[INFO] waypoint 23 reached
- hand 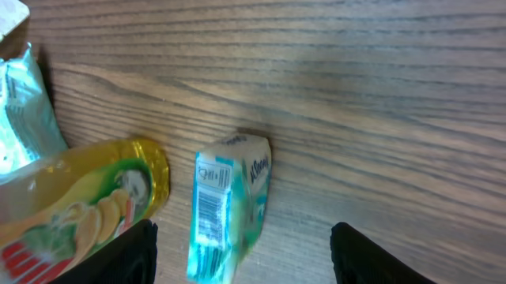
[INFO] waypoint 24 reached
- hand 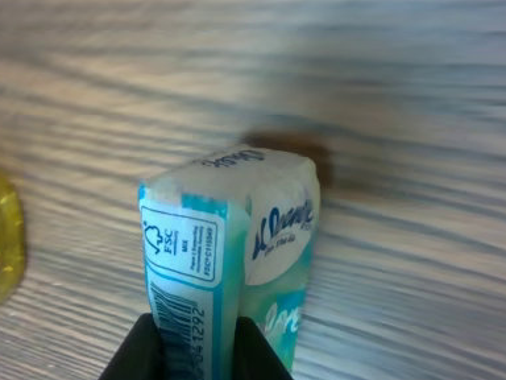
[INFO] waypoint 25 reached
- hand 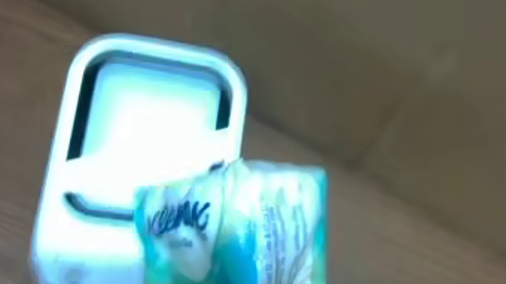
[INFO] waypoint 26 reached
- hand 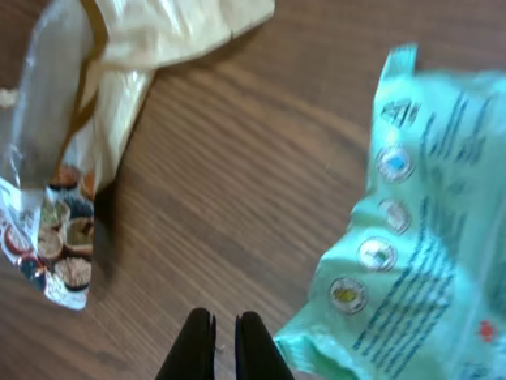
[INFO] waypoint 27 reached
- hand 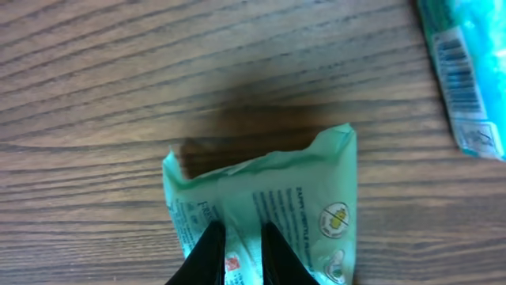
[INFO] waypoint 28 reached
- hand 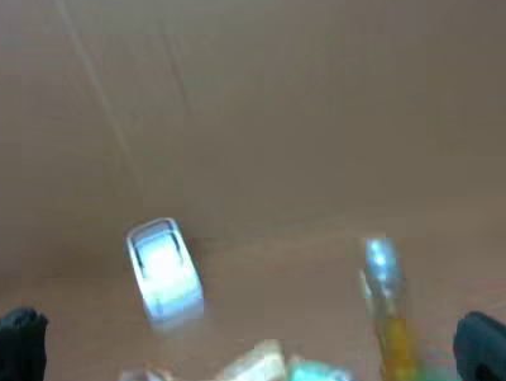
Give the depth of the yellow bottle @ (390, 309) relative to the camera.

Somewhere near 39.4 centimeters.

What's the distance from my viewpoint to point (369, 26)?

About 59.0 centimeters from the camera.

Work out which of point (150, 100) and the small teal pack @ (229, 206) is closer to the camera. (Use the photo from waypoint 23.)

The small teal pack @ (229, 206), it seems.

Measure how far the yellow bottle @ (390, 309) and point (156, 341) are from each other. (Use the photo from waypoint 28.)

Looks like 37.9 centimeters.

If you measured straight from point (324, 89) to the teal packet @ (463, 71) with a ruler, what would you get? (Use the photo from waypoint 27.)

About 4.6 centimeters, straight-line.

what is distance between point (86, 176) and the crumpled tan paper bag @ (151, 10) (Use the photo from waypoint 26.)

About 8.7 centimeters.

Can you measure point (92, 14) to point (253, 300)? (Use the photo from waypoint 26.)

That's roughly 14.3 centimeters.

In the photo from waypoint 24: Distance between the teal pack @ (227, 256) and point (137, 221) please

Roughly 7.9 centimeters in a straight line.

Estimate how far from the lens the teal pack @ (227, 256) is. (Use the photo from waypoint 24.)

Roughly 7.8 centimeters.

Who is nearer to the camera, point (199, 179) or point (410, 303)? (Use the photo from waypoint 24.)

Point (199, 179) is in front.

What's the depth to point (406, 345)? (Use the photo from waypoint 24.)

13.9 centimeters, roughly.

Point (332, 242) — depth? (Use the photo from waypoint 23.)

9.3 centimeters or so.

